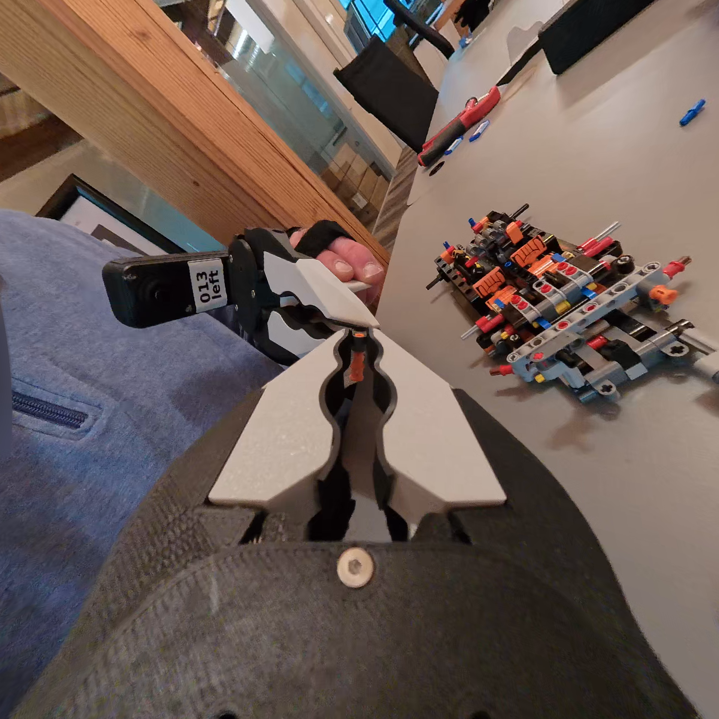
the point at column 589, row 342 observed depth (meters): 0.176
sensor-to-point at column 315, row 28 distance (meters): 3.698
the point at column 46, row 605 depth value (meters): 0.166
